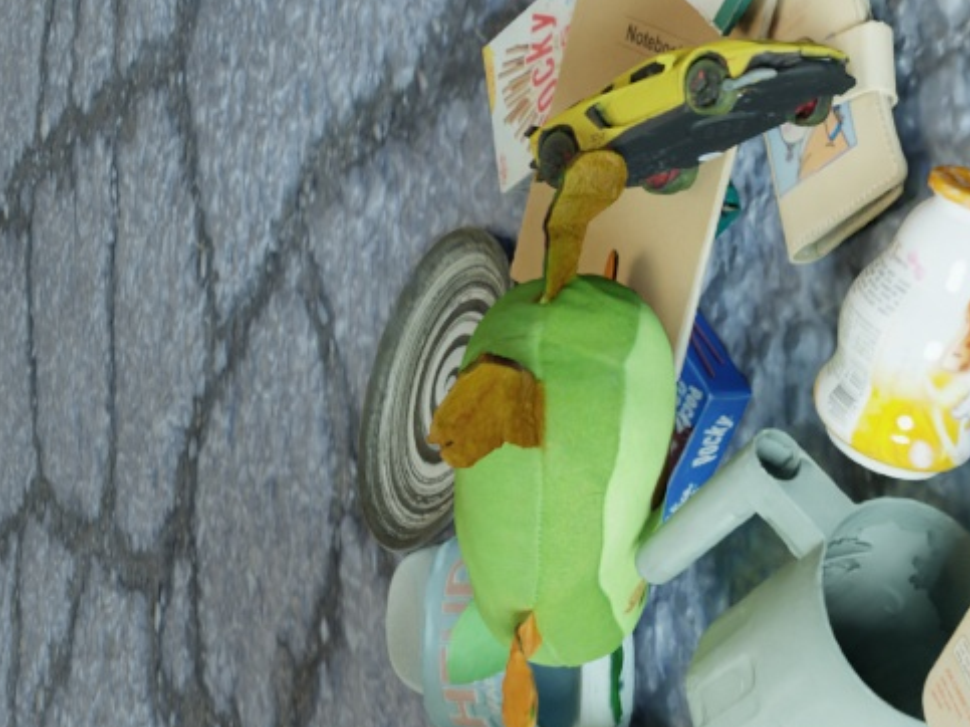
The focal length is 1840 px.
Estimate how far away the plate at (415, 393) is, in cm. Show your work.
Opposite edges: (470, 226), (390, 551)
True size: about 18.1 cm
Size in pixels = sqrt((470 - 390)^2 + (551 - 226)^2) = 335 px
Distance from the camera = focal length * true size / size in pixels = 1840 * 18.1 / 335 = 99.4 cm
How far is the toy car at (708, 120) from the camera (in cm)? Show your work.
Opposite edges: (534, 178), (840, 50)
True size: about 13.4 cm
Size in pixels = sqrt((840 - 534)^2 + (178 - 50)^2) = 332 px
Distance from the camera = focal length * true size / size in pixels = 1840 * 13.4 / 332 = 74.3 cm
